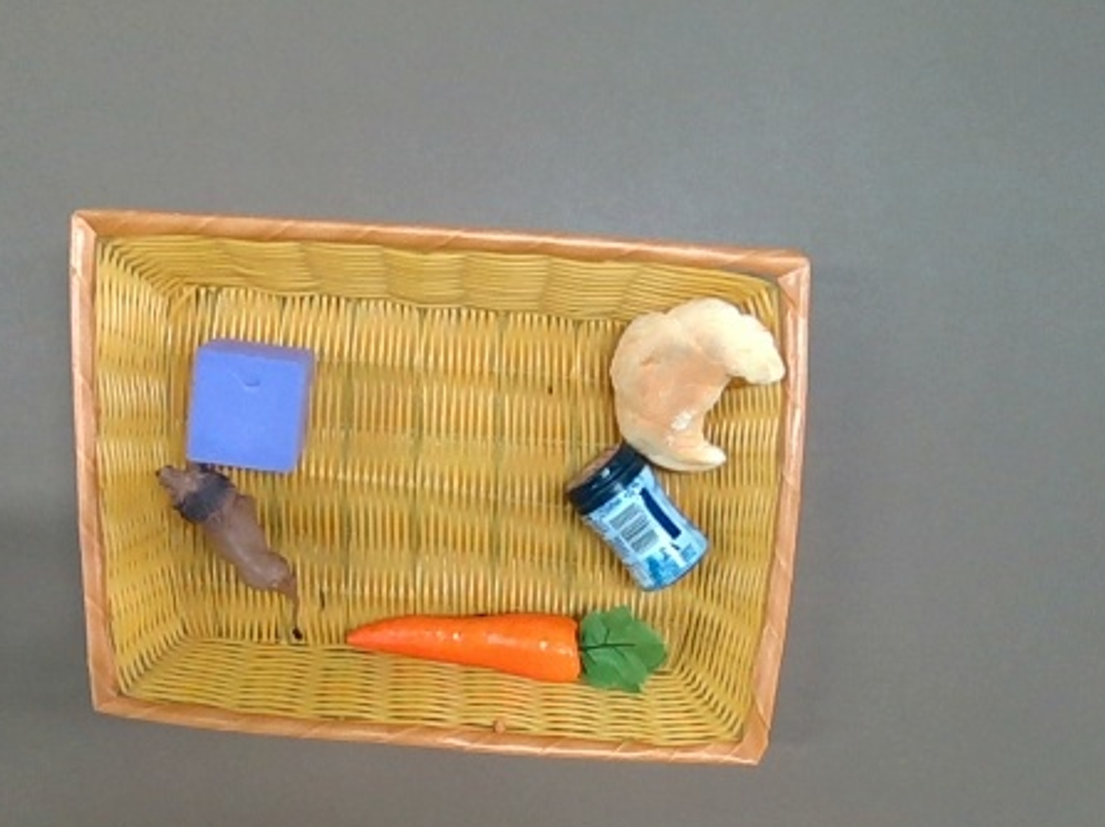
Tell me the distance between the purple block at (x=251, y=385) and the yellow wicker tray at (x=459, y=345). Straight line: 127 millimetres.
Does the purple block at (x=251, y=385) measure less than 30 millimetres from side to side? (Y/N) N
To pick up the yellow wicker tray at (x=459, y=345), how wide is it across? Roughly 393 millimetres.
How far away from the viewer does the carrot at (x=608, y=649) sit? About 569 millimetres.
